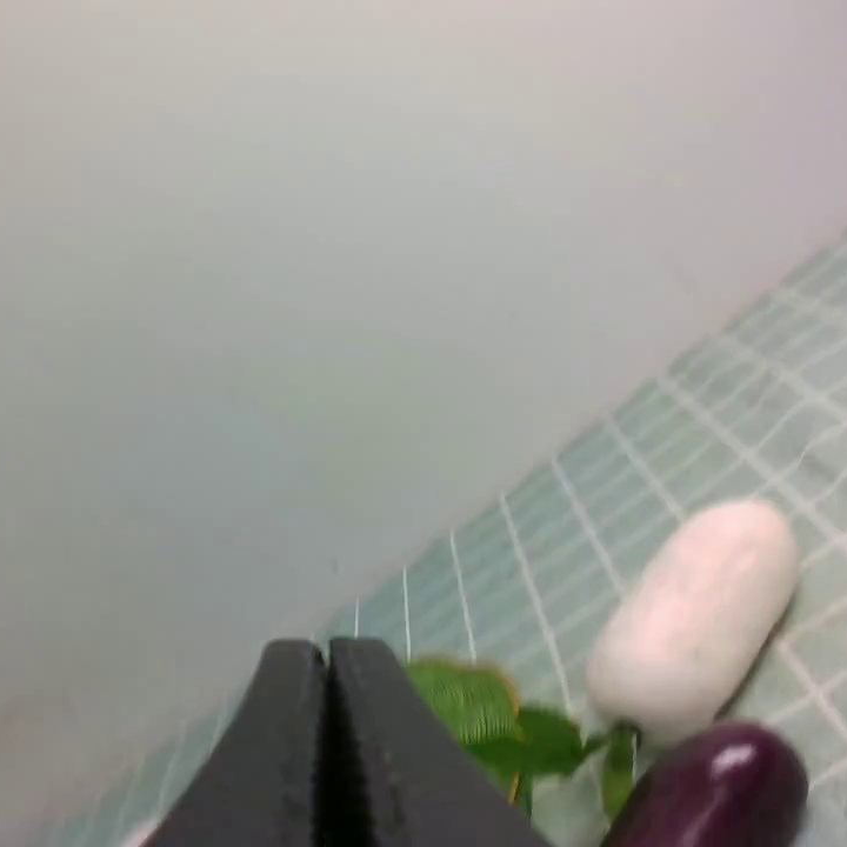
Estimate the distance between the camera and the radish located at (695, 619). 41.8 cm
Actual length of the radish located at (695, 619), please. 11.0 cm
